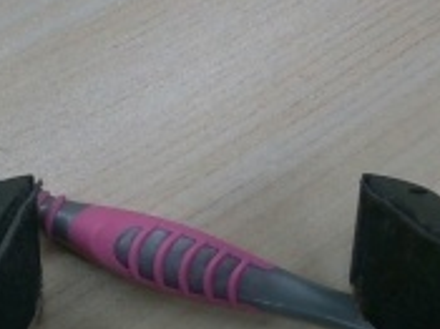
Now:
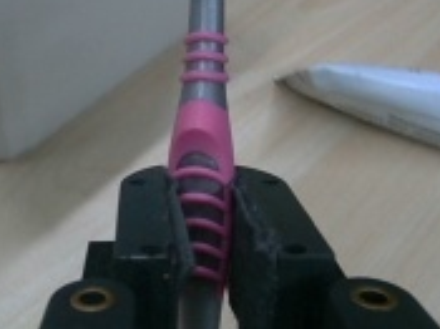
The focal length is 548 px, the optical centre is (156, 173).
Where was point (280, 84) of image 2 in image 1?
out of view
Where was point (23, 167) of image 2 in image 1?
out of view
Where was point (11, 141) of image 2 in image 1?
out of view
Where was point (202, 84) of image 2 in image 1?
moved
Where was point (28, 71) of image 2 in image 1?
out of view
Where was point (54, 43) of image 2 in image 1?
out of view
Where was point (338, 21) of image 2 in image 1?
out of view
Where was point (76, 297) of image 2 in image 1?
on the gripper
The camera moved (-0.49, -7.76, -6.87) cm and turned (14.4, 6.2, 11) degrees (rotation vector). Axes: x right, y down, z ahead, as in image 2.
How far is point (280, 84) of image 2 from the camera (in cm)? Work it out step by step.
Same point in image 1: out of view, so can't triangulate
Estimated depth: about 27.3 cm
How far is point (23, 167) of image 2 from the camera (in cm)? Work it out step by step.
Same point in image 1: out of view, so can't triangulate
Estimated depth: about 23.5 cm
